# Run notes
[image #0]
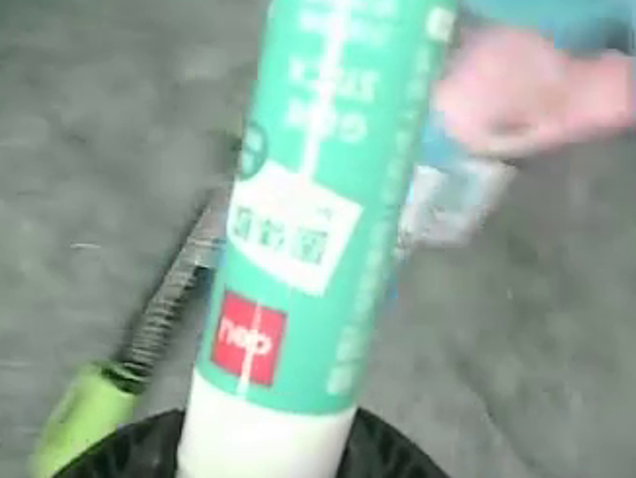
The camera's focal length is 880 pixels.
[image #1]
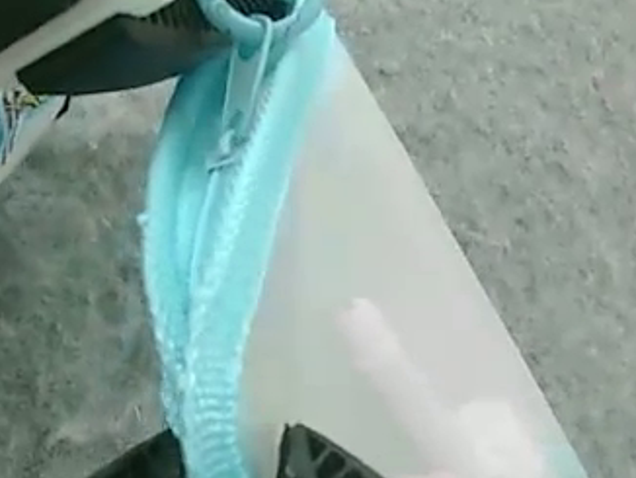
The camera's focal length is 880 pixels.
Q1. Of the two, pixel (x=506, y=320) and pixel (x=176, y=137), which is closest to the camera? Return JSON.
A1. {"answer": "pixel (x=176, y=137)"}

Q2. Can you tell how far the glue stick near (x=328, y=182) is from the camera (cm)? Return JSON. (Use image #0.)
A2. {"answer_cm": 10.6}

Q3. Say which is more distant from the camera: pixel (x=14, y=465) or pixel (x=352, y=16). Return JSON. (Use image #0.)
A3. {"answer": "pixel (x=14, y=465)"}

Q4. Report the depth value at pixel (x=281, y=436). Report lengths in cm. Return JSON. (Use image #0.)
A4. {"answer_cm": 11.3}

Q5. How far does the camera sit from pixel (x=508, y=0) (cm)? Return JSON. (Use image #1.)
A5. {"answer_cm": 39.2}

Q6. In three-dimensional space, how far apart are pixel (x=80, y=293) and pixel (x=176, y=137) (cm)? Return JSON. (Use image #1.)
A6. {"answer_cm": 10.2}

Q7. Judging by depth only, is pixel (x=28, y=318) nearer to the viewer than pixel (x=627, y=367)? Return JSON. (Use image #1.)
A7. {"answer": true}

